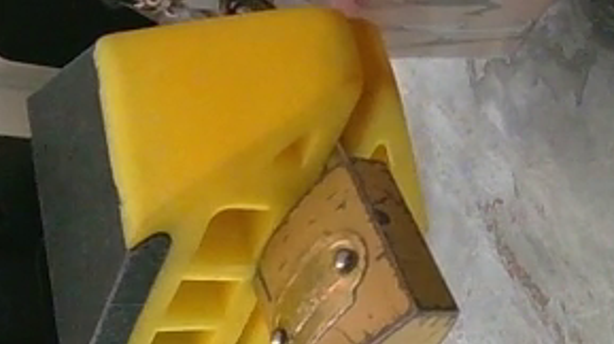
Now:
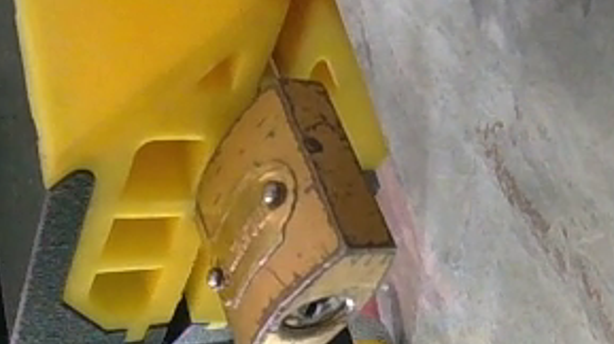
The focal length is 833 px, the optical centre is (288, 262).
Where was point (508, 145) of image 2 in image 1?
[508, 221]
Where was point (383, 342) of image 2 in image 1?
out of view
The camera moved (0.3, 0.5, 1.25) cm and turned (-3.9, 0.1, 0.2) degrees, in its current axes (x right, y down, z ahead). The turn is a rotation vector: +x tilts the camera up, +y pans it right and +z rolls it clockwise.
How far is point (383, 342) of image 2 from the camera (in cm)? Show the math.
In image 1: out of view, so can't triangulate
Depth by eye ≈ 46.5 cm
